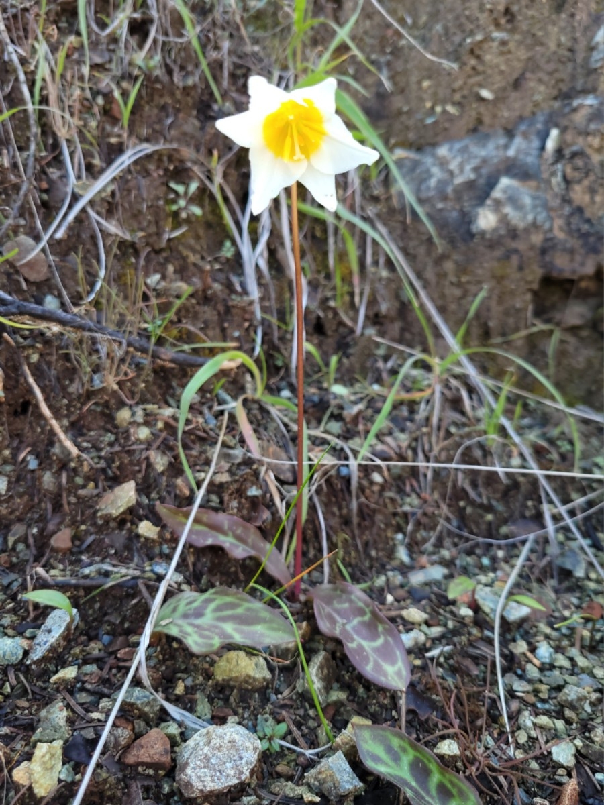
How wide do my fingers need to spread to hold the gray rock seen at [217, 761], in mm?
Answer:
about 33 mm
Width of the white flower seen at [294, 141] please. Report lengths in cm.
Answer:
about 6.2 cm
